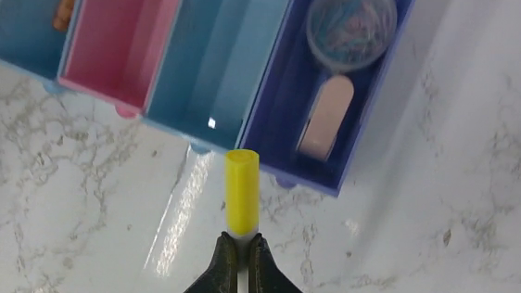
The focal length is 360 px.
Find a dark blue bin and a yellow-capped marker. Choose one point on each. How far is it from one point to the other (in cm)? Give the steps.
Dark blue bin: at (294, 78), depth: about 30.3 cm
Yellow-capped marker: at (243, 162), depth: about 12.5 cm
Offset across the image: about 9.5 cm
Depth offset = 30.3 - 12.5 = 17.8 cm
Total distance = sqrt(offset across the image^2 + depth offset^2) = sqrt(9.5^2 + 17.8^2) = 20.2 cm
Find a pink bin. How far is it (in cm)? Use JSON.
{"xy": [129, 8], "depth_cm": 31.1}
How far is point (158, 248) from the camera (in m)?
0.36
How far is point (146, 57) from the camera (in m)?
0.33
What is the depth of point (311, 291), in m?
0.33
